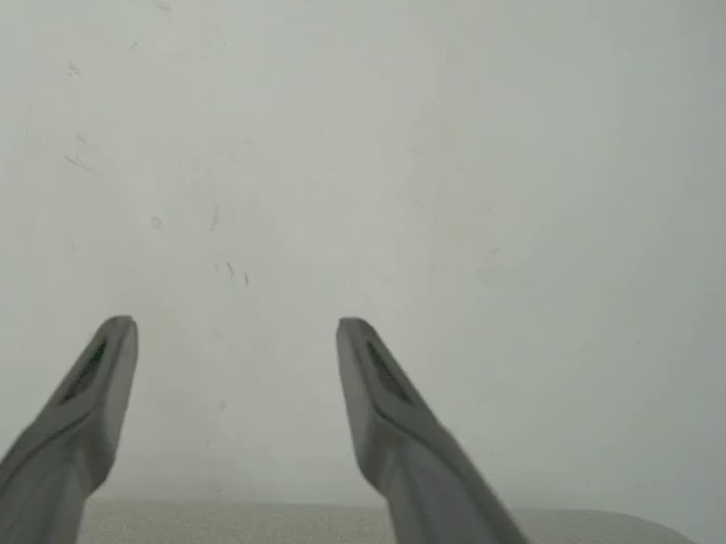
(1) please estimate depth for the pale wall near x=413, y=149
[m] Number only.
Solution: 0.56
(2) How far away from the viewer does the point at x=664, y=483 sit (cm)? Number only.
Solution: 67
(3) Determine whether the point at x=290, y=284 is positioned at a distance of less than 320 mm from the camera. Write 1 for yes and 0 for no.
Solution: 0
